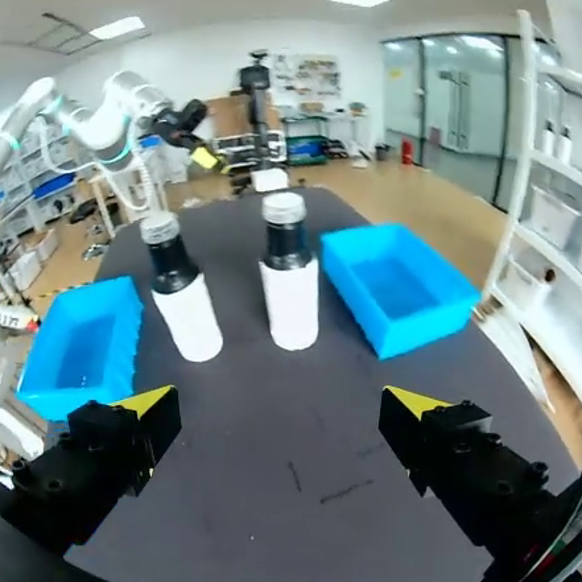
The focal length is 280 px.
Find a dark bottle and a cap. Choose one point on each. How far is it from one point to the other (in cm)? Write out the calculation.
Dark bottle: pixel (173, 265), depth: about 27.6 cm
Cap: pixel (283, 209), depth: about 26.3 cm
Gap in the image plane: about 12.8 cm
Depth gap = 27.6 - 26.3 = 1.3 cm
Distance = sqrt(gap in the image plane^2 + depth gap^2) = sqrt(12.8^2 + 1.3^2) = 12.9 cm
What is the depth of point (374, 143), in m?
4.535
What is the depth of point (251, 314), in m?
0.431
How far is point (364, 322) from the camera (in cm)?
38.1
